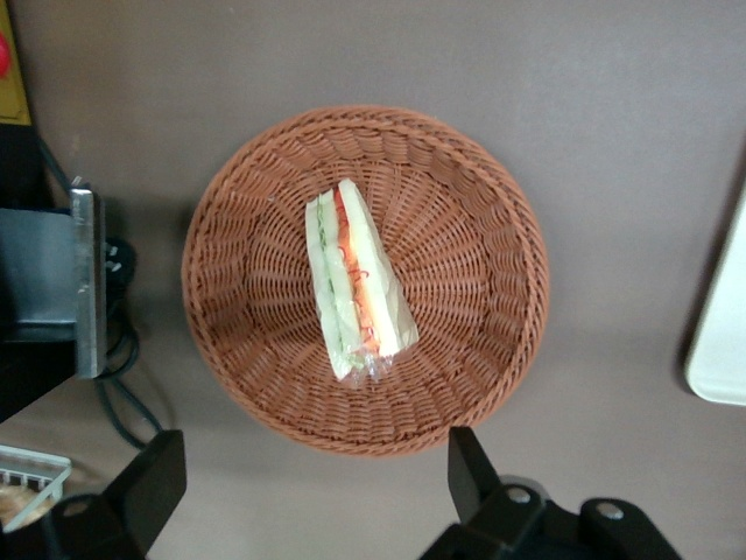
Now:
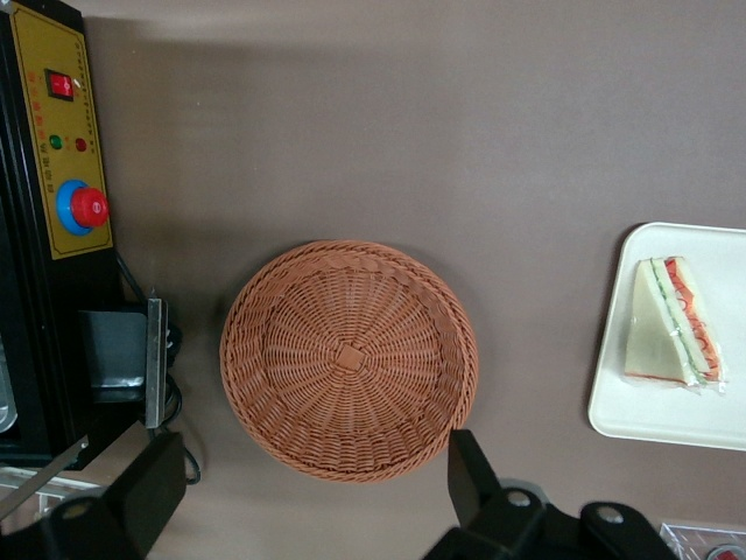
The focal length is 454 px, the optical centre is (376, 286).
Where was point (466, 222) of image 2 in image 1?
[536, 92]
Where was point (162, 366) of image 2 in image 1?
[99, 293]
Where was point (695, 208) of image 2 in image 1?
out of view
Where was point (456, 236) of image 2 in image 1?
[519, 114]
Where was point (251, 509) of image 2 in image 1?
[232, 486]
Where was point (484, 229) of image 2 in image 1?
[560, 103]
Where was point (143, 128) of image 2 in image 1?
out of view
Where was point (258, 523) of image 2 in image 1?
[241, 503]
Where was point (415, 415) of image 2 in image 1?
[450, 369]
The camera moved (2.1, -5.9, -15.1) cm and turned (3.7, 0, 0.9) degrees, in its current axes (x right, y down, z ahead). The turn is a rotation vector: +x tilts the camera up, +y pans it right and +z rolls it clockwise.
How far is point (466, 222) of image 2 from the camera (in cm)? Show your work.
In image 1: (536, 92)
Lens distortion: small
Without the rotation = (536, 92) rotated by (-3.7, 0, -0.9) degrees = (529, 123)
Shift in y = 123 - 222 = -99 px
Pixels from centre = 123 - 286 = -163 px
Depth = (focal length * move down - pixels from centre * move ahead) / shift = (454 * (-5.9) - (-163) * (-15.1)) / (-99) = (-2678.6 - 2461.3) / (-99) = -5139.9 / (-99) = 51.9 cm
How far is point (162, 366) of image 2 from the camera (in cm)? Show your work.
In image 1: (99, 293)
Lens distortion: small
Without the rotation = (99, 293) rotated by (-3.7, 0, -0.9) degrees = (98, 327)
Shift in x = 98 - 162 = -64 px
Pixels from centre = 98 - 376 = -278 px
Depth = (focal length * move right - pixels from centre * move ahead) / shift = (454 * 2.1 - (-278) * (-15.1)) / (-64) = (953.4 - 4197.8) / (-64) = -3244.4 / (-64) = 50.7 cm
